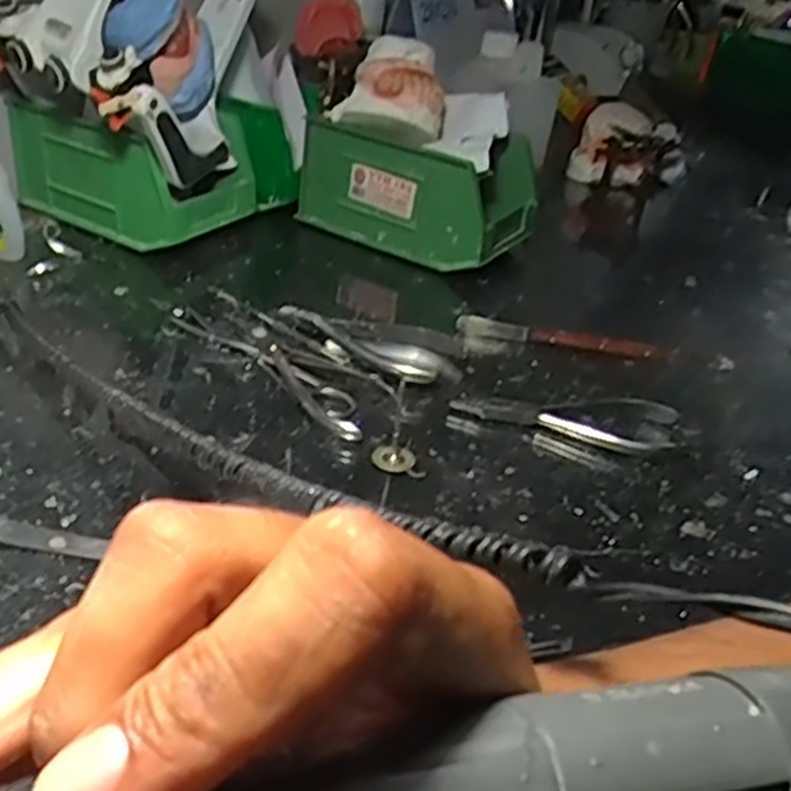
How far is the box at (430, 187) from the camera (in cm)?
66.8
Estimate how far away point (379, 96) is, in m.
0.601
